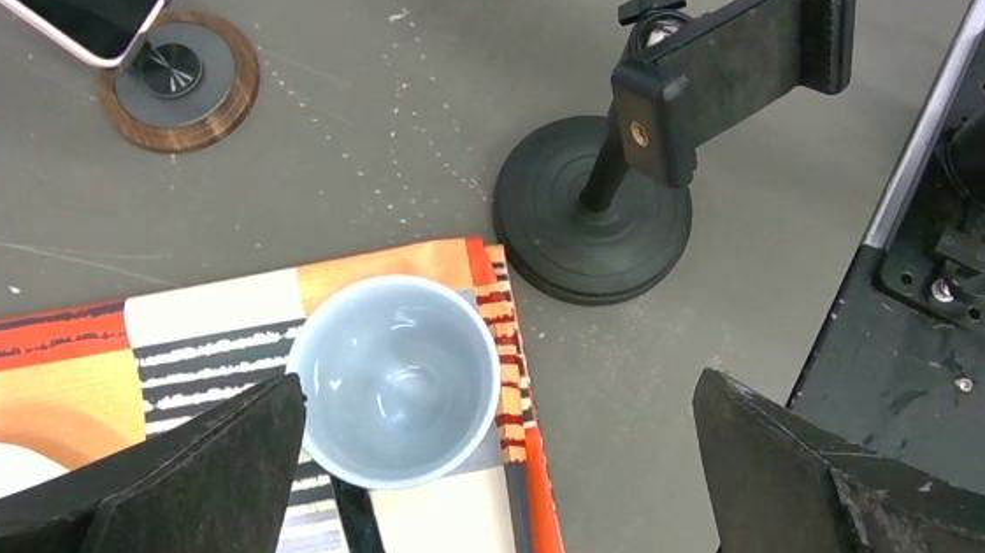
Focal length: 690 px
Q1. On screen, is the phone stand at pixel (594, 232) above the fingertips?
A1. Yes.

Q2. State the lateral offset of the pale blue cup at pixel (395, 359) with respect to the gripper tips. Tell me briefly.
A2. Best guess: 50 millimetres left.

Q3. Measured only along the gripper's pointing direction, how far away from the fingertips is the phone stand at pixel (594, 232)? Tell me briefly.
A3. Looks like 190 millimetres.

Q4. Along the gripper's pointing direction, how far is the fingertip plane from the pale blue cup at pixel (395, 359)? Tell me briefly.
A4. That'd be 117 millimetres.

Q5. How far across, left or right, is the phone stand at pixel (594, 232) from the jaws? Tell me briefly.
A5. Estimate: 53 millimetres right.

